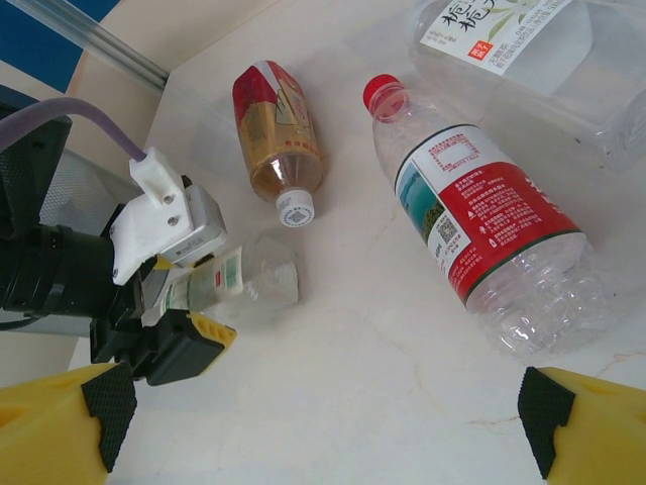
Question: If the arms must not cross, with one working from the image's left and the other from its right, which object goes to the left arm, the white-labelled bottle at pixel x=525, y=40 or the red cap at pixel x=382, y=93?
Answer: The red cap

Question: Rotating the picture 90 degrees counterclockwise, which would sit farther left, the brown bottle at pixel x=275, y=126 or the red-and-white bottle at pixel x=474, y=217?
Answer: The brown bottle

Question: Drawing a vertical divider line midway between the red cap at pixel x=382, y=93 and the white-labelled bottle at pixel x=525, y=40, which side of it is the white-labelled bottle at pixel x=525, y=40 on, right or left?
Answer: Right

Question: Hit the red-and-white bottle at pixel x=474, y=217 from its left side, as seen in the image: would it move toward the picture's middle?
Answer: No

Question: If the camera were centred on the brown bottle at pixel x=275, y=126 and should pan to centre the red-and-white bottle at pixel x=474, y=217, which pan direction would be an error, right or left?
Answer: Left

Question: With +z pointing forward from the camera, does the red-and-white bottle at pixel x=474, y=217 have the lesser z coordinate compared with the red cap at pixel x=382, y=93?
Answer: Yes

